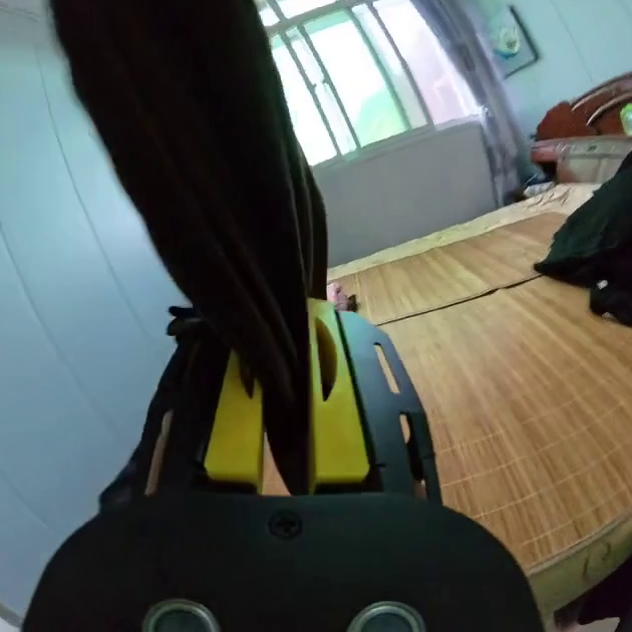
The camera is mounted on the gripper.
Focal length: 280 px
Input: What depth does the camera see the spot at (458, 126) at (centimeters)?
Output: 217.2 centimeters
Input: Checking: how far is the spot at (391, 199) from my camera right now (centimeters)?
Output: 245.5 centimeters
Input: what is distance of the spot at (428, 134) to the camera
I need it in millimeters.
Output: 2228 millimeters
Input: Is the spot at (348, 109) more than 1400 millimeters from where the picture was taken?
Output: yes
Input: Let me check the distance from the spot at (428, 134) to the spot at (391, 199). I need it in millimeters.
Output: 741 millimeters
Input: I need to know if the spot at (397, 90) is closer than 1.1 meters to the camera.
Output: no
